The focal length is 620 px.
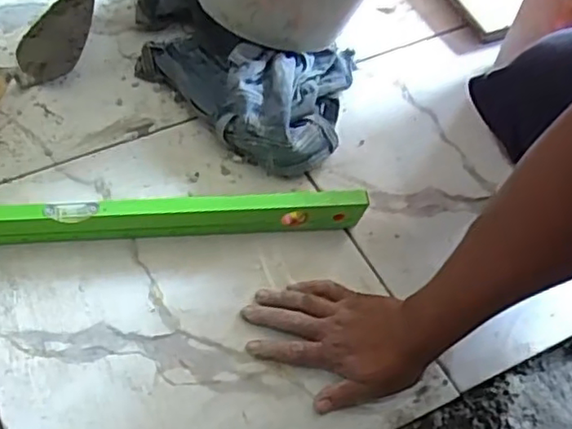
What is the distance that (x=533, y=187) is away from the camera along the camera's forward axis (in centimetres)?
46.3

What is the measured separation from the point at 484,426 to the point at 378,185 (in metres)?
0.27

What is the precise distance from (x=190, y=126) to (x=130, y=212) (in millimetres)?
172

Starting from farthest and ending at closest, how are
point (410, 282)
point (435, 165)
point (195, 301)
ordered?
point (435, 165) → point (410, 282) → point (195, 301)

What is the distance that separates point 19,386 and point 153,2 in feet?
1.64

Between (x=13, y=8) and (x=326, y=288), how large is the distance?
1.767 ft

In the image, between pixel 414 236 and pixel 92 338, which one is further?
pixel 414 236

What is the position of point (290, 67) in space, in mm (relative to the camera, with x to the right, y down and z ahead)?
(-1, -168, 734)

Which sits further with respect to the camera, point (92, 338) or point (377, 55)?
point (377, 55)

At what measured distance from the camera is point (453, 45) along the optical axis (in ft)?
2.94

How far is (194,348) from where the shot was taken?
576 mm

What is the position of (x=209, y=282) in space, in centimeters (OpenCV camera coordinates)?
(-8.0, 6.9, 61.9)

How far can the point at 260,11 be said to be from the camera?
713mm

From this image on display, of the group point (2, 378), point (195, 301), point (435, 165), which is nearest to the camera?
point (2, 378)

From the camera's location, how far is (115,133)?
0.70 meters

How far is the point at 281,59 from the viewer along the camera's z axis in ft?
2.44

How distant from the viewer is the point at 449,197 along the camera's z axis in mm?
748

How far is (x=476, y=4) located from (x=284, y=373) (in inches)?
52.68

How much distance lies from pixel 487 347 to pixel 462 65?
388mm

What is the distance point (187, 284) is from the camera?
612mm

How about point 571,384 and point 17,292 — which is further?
point 571,384

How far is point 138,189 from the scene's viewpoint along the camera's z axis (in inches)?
25.93

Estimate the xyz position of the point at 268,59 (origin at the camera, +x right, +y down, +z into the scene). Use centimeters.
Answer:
(-2.6, -18.2, 74.8)
